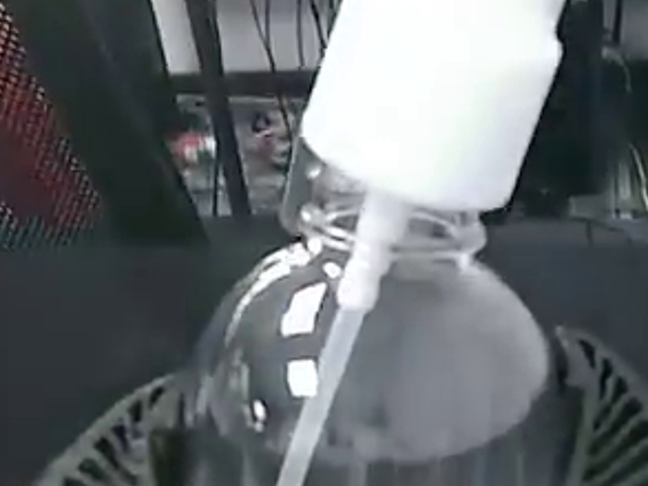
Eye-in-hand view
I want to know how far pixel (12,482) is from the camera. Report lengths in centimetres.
About 31.1 cm.

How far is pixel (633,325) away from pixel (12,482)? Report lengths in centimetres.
About 19.8 cm.

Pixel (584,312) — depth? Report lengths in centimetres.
About 32.9 cm.

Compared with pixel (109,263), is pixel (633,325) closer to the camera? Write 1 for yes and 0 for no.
1

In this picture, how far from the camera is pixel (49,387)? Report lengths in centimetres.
About 34.4 cm.

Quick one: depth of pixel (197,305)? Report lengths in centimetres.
About 36.6 cm.

